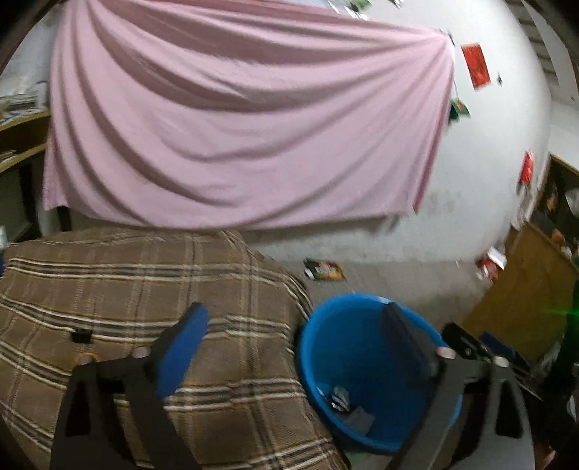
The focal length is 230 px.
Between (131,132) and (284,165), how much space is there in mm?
609

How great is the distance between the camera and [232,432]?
115mm

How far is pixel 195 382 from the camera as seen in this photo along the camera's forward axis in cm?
14.5

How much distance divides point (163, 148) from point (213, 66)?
34.5 centimetres

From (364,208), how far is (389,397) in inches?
33.98

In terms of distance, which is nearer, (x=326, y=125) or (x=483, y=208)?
(x=326, y=125)

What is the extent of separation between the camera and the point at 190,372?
0.152 meters

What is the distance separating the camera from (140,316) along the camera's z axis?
176mm

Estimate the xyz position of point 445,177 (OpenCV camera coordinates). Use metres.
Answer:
(1.021, -0.386, 1.191)

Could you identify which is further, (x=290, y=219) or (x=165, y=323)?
(x=290, y=219)

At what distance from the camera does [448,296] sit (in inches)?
48.08

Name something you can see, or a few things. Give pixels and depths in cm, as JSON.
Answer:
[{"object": "plaid blanket", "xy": [124, 274], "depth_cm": 20.2}]

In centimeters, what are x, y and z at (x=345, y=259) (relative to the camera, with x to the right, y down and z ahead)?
(33.7, 14.7, 132.2)

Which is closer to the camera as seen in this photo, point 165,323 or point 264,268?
point 165,323

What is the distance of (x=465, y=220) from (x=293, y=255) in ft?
4.935

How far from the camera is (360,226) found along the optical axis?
47.85 inches

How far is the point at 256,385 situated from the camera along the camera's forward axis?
0.159 meters

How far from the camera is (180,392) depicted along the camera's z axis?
0.437 feet
